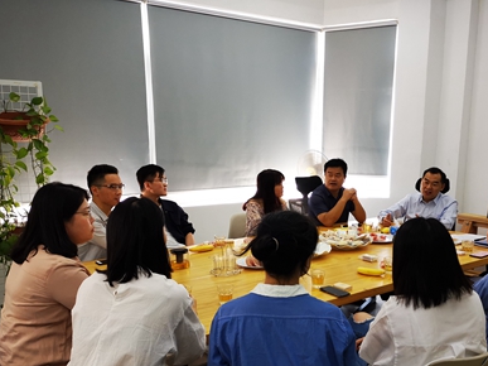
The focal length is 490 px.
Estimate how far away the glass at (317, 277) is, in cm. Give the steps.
Endpoints: (318, 268), (318, 288)
Actual size ≈ 9.3 cm
Size in pixels = 288 - 268 = 20 px
Distance from the camera = focal length × actual size / size in pixels = 490 × 9.3 / 20 = 227.8 cm
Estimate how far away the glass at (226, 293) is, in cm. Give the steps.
Endpoints: (222, 282), (222, 304)
Actual size ≈ 9.7 cm
Size in pixels = 304 - 282 = 22 px
Distance from the camera = focal length × actual size / size in pixels = 490 × 9.7 / 22 = 216.0 cm
